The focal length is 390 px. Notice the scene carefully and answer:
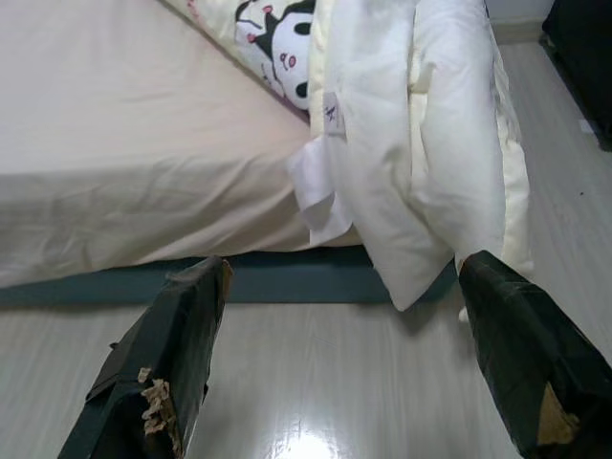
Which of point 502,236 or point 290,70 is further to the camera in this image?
point 290,70

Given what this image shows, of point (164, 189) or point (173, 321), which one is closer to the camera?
point (173, 321)

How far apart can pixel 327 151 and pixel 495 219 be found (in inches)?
7.31

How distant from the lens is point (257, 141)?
495 millimetres

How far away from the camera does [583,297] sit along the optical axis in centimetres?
77.7

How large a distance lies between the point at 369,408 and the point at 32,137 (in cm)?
69.7

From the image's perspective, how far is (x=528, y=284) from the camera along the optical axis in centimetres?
8.3

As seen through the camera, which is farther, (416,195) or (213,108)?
(213,108)

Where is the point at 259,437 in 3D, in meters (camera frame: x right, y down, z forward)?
(-0.084, 0.380, 0.694)

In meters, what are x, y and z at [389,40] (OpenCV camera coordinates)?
(0.086, -0.191, 0.400)

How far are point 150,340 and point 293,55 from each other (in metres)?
0.456

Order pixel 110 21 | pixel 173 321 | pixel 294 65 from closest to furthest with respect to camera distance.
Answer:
pixel 173 321
pixel 294 65
pixel 110 21

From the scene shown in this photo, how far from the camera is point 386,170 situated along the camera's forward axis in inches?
16.48

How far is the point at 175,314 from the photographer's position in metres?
0.074

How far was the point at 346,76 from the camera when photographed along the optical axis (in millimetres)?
407

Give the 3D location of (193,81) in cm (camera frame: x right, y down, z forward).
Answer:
(-16.7, -21.2, 57.3)

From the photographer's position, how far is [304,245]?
61.1 cm

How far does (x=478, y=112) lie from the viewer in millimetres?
376

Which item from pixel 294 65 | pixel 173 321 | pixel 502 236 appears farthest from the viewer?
pixel 294 65

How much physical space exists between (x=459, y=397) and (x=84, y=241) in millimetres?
696

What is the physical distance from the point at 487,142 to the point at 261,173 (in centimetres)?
26.4

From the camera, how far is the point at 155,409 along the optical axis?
0.063 m

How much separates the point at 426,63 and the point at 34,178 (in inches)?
20.83
